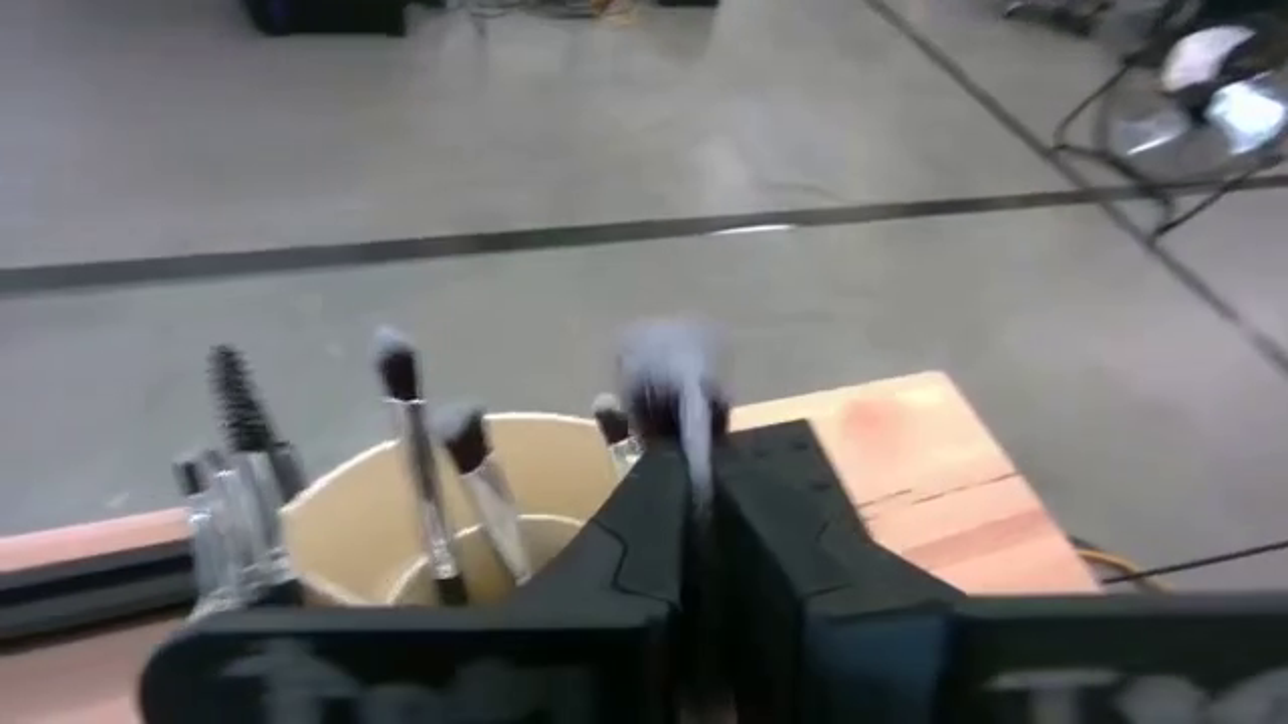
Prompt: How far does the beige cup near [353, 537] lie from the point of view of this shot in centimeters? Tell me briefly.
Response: 16 cm, roughly.

